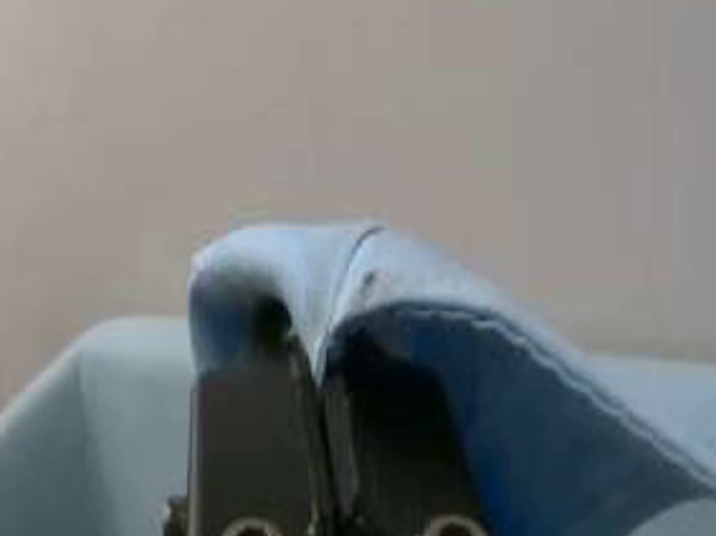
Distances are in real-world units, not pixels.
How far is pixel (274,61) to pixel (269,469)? 98.1 cm.
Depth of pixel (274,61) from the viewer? 106.4 cm.
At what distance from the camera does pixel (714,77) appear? 69.4 cm.
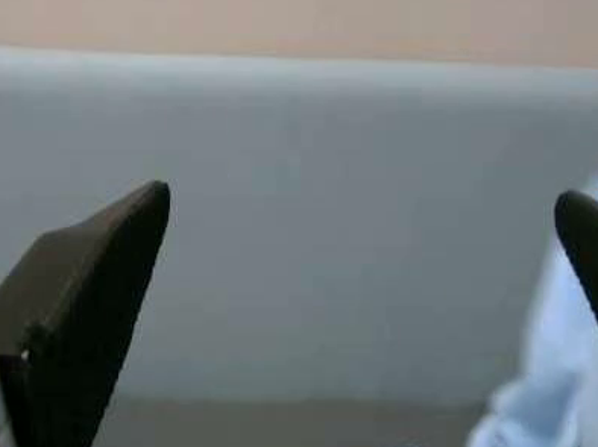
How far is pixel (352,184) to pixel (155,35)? 36.8 cm.
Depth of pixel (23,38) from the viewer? 79.2 cm.
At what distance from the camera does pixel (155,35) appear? 78.8 cm.
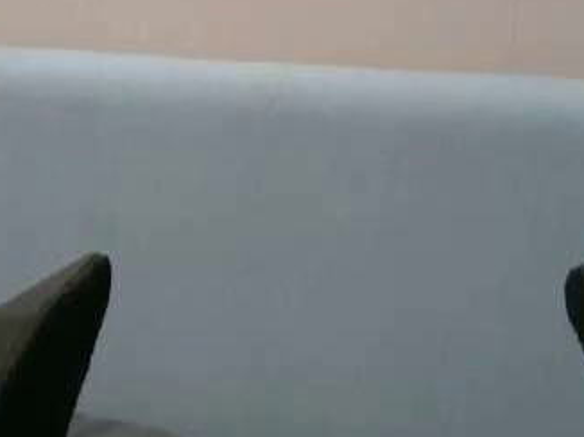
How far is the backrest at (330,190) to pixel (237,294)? 15.0 cm.
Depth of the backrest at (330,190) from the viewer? 69.8 cm.
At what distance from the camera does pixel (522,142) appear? 66.3 cm.
